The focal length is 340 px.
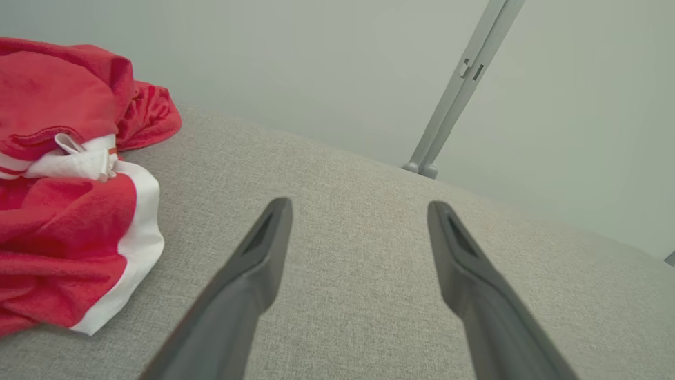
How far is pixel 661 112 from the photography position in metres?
0.72

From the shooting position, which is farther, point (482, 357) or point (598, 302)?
point (598, 302)

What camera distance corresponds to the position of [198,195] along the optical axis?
28.8 cm

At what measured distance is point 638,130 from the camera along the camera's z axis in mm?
747

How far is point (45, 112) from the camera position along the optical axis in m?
0.22

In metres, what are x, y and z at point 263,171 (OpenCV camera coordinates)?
(-0.076, -0.020, 0.347)

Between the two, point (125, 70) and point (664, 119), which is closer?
point (125, 70)

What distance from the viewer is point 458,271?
0.253ft

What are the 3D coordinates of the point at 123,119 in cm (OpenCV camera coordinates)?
(-18.1, -6.0, 28.8)

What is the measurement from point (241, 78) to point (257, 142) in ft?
1.15

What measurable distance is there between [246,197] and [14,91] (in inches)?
6.94

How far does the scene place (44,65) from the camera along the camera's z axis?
0.24 metres

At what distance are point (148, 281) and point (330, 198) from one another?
17.9 cm

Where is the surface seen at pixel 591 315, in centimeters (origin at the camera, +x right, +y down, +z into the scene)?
(25.9, 12.8, 32.6)

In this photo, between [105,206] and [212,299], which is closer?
[212,299]

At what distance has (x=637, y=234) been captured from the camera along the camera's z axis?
0.93 m

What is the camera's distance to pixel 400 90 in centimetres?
69.8

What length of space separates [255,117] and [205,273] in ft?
1.82

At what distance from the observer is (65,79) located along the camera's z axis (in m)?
0.24

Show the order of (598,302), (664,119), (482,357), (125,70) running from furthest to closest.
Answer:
1. (664,119)
2. (598,302)
3. (125,70)
4. (482,357)

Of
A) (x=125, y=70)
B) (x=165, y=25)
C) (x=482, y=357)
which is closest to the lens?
(x=482, y=357)

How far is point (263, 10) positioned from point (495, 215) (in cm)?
53.3

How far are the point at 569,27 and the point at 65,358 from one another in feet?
2.81
